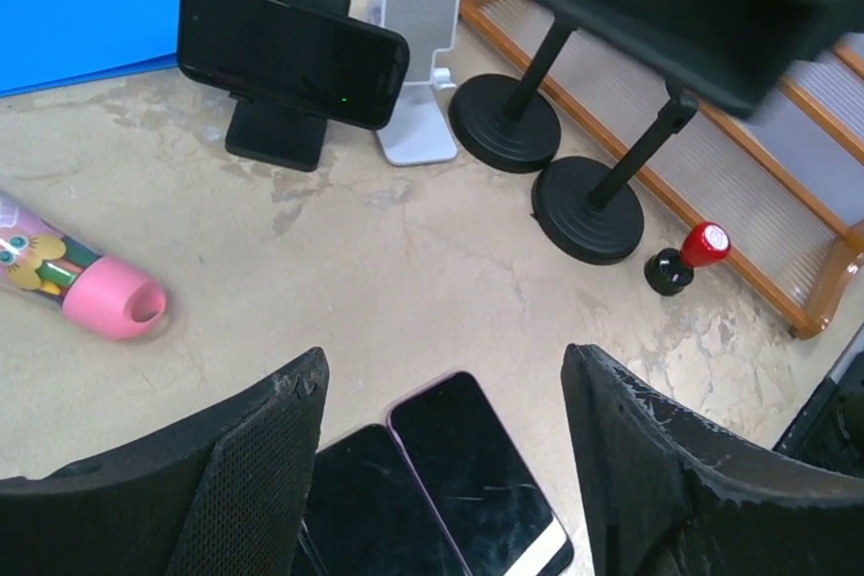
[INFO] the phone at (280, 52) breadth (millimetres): 71
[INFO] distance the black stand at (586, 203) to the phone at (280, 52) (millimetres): 280
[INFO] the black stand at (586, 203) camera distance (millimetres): 521
